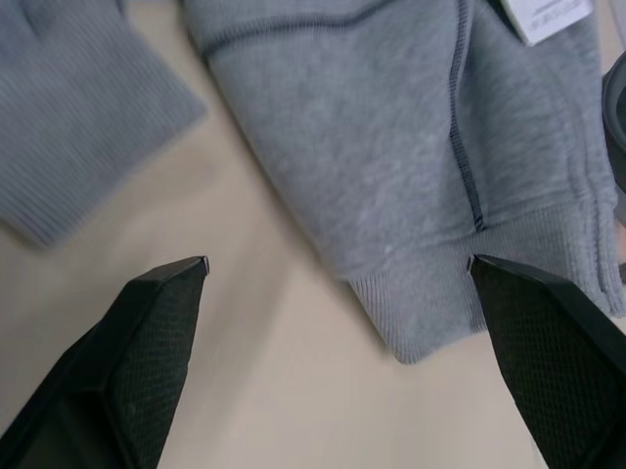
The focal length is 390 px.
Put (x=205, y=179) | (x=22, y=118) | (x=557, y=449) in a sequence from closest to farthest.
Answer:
(x=557, y=449)
(x=22, y=118)
(x=205, y=179)

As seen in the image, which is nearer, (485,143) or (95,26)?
(95,26)

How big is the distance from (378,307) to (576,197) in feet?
0.302

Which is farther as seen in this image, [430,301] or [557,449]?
[430,301]

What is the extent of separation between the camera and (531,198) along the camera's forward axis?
16.0cm

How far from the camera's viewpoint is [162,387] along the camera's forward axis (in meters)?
0.072

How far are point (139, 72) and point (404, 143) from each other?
0.096 meters

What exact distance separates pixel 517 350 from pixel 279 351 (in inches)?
3.56

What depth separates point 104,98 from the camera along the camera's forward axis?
11.0 centimetres

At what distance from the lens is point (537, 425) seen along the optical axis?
73 mm

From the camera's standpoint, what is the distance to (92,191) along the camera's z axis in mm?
110

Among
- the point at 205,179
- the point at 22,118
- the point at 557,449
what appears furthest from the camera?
the point at 205,179

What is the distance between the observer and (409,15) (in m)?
0.159

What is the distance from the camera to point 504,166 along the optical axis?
164 mm

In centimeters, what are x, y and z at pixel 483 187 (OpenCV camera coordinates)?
(7.7, -2.1, 17.0)

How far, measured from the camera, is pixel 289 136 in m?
0.131

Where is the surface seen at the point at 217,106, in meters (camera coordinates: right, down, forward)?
(-0.033, -0.047, 0.141)

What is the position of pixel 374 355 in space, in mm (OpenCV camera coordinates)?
(29, 53, 170)

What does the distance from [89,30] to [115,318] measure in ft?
0.291

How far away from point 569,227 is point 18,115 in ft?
0.629

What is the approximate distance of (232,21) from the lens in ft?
0.426

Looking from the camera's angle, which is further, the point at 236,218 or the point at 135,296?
the point at 236,218

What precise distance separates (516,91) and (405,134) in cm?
5.6
